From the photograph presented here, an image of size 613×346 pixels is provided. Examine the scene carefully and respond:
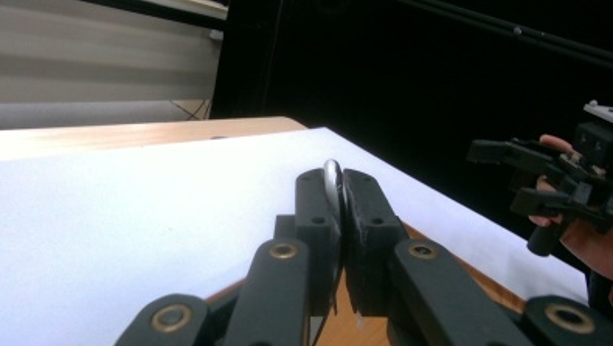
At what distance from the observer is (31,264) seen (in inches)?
8.64

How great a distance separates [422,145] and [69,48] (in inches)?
51.68

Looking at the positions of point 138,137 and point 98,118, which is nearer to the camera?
point 138,137

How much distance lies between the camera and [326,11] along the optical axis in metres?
1.366

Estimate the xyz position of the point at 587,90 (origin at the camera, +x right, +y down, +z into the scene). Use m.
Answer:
(0.784, -0.230, 0.948)

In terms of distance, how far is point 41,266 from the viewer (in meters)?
0.221

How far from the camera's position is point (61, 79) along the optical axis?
1.214 m

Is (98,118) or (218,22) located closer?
(218,22)

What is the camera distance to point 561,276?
45.9 cm

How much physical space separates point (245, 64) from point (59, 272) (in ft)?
4.166

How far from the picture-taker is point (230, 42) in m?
1.296

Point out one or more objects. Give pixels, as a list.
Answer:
- thin spoon handle (331, 180)

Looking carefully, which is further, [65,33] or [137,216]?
[65,33]

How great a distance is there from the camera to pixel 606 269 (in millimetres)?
354

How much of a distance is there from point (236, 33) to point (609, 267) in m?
1.272

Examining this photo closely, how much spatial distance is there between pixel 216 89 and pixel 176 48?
0.331 m

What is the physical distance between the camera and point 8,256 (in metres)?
0.219

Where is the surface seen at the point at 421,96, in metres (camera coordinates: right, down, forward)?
(0.406, -0.269, 1.200)
